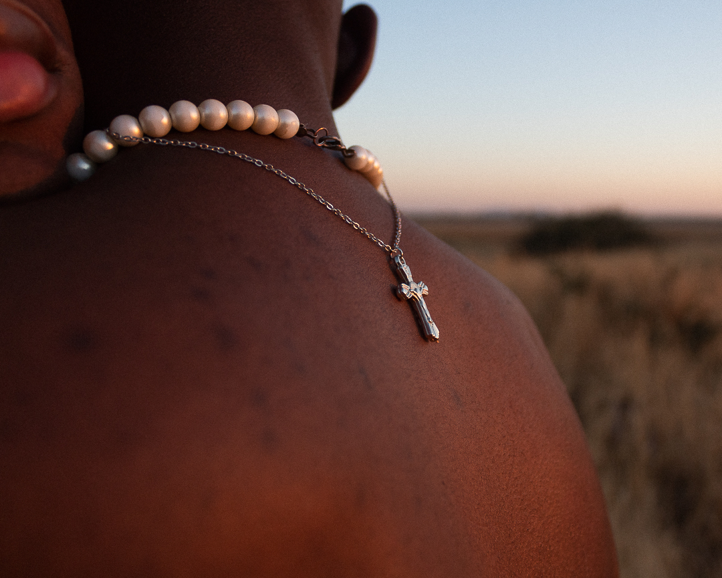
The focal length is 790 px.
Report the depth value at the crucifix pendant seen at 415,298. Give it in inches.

12.6 in

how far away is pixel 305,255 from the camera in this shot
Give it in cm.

29.2 cm

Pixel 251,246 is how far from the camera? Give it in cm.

28.2 cm

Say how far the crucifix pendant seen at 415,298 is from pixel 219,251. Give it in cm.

8.5 cm

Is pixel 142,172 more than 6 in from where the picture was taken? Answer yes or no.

yes

